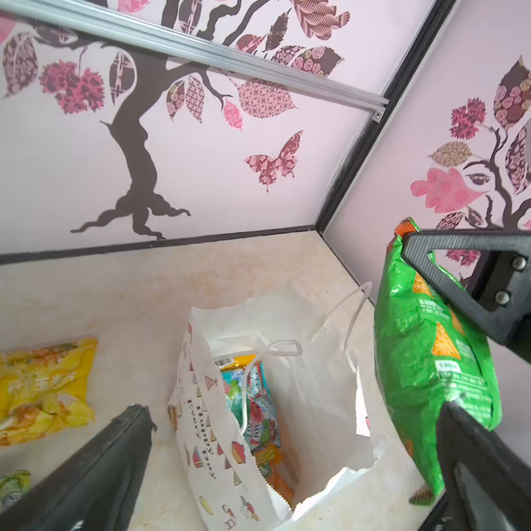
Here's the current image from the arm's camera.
Is a right pan the correct fix for the green packet at (434, 358) being off-centre?
Answer:
yes
Taking max over x of the image's centre point and the green packet at (434, 358), which would be picked, the object or the centre?
Answer:
the object
